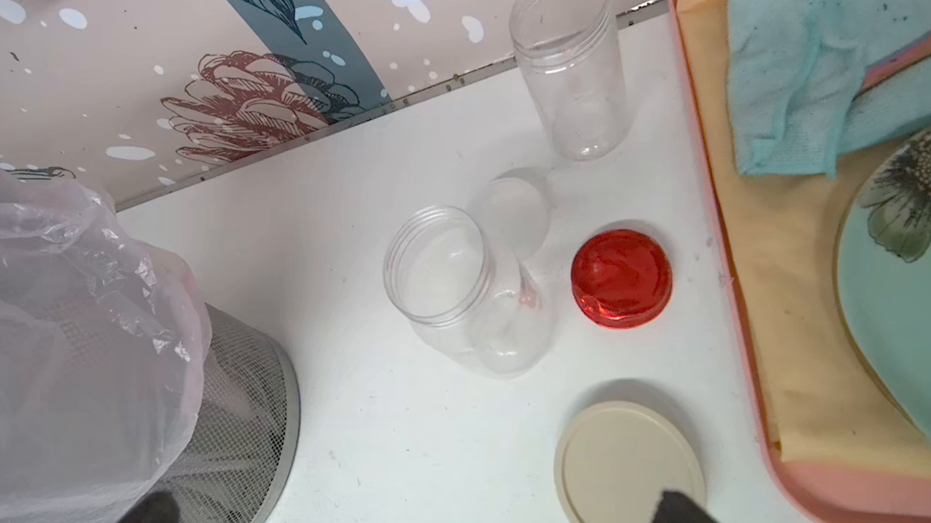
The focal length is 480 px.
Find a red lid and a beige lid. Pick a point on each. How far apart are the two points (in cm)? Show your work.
Red lid: pixel (622, 277), depth ~ 32.3 cm
Beige lid: pixel (622, 471), depth ~ 28.3 cm
Offset across the image ~ 10.4 cm
Depth offset = 32.3 - 28.3 = 4.0 cm
Total distance = sqrt(offset across the image**2 + depth offset**2) = sqrt(10.4**2 + 4.0**2) = 11.1 cm
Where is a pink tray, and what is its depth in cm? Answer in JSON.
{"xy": [763, 338], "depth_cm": 26.7}
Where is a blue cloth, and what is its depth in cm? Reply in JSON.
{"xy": [799, 63], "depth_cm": 31.5}
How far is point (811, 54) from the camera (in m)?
0.31
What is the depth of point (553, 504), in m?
0.30
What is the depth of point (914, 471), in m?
0.23
